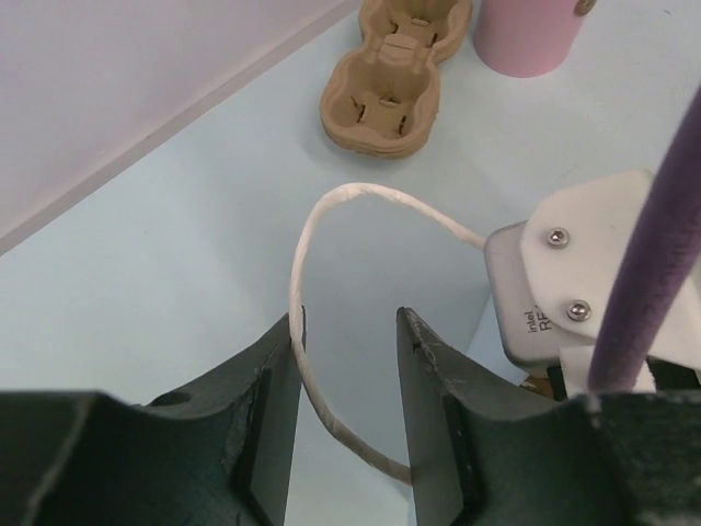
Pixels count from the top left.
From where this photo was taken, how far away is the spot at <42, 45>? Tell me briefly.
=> Somewhere near 361 mm.
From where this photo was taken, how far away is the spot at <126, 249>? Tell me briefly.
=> Somewhere near 455 mm.
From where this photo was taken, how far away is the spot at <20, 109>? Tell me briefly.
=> Somewhere near 390 mm.
